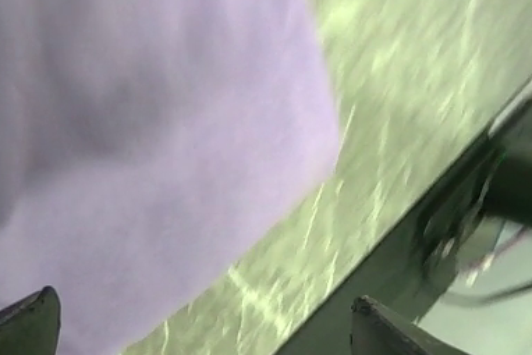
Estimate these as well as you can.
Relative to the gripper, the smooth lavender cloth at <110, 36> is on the left.
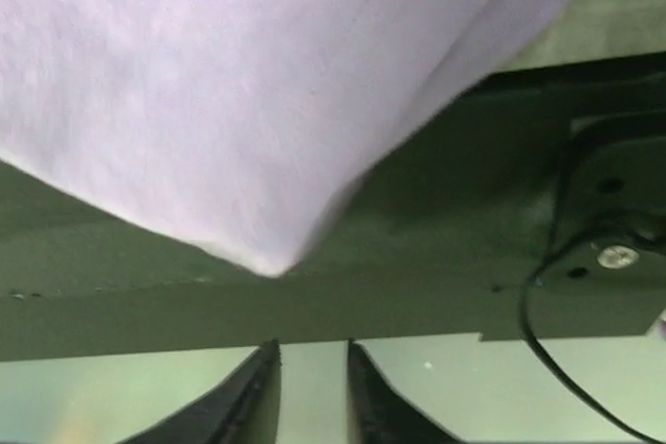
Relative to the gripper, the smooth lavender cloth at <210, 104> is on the left.
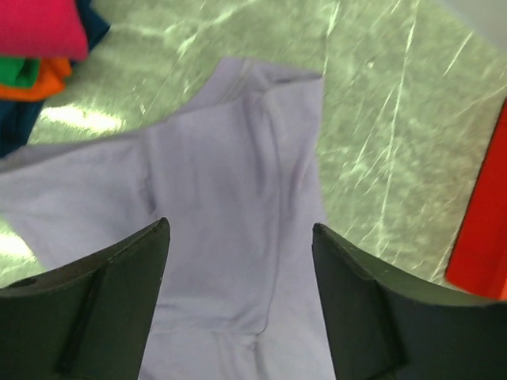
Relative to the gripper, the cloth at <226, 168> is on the left.
